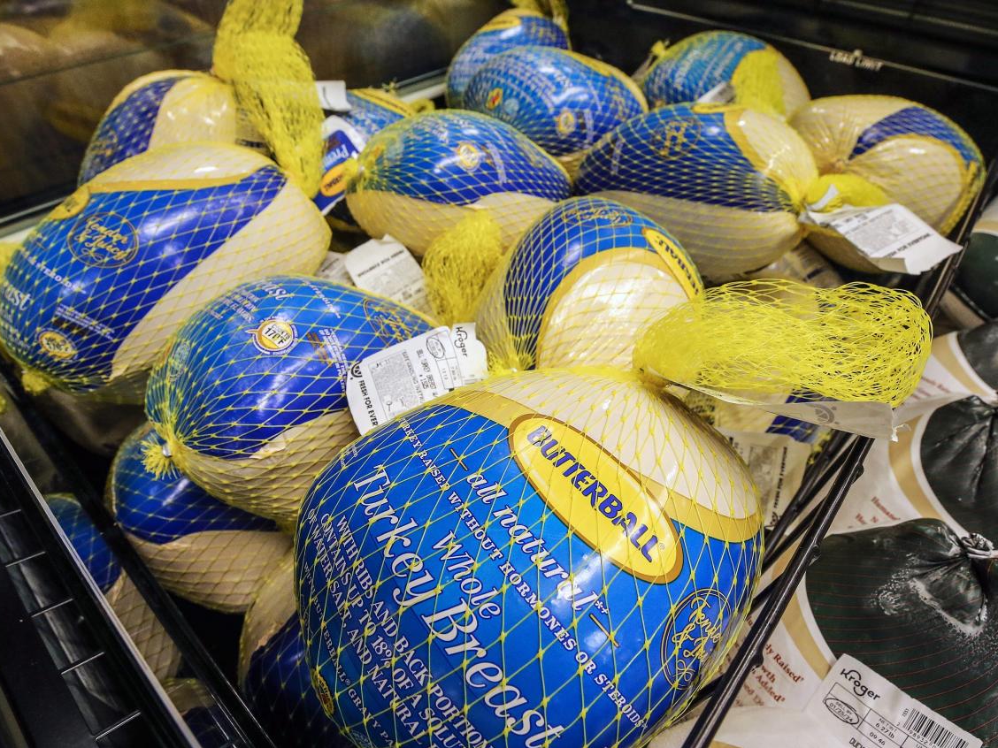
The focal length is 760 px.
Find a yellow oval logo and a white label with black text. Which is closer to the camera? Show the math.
Yellow oval logo: pixel (596, 498), depth ~ 36.0 cm
White label with black text: pixel (888, 237), depth ~ 61.1 cm
Compare the depths: 36.0 < 61.1
Answer: yellow oval logo
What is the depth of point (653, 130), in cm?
67.3
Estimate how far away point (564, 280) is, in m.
0.519
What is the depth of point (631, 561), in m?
0.351
